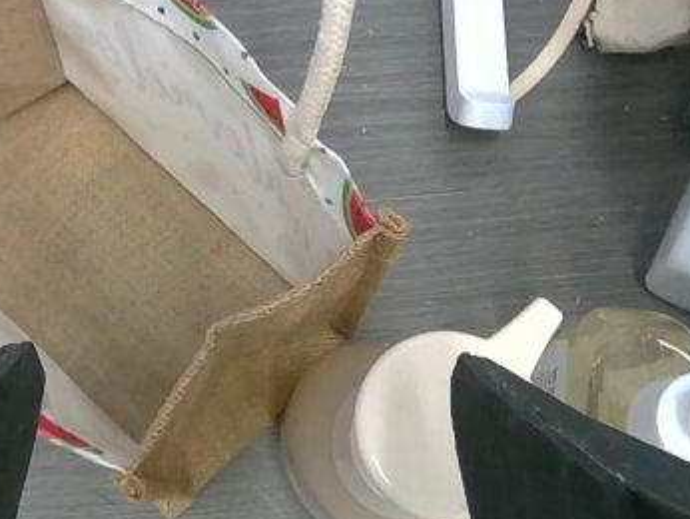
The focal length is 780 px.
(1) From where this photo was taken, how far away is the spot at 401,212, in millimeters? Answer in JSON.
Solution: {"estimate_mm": 431}
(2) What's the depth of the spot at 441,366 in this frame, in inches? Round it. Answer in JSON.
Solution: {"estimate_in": 8}
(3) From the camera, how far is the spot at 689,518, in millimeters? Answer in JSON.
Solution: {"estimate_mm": 75}
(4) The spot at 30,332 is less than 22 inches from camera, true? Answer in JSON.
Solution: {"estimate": true}
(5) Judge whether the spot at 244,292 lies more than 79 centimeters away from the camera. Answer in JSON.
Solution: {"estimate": false}
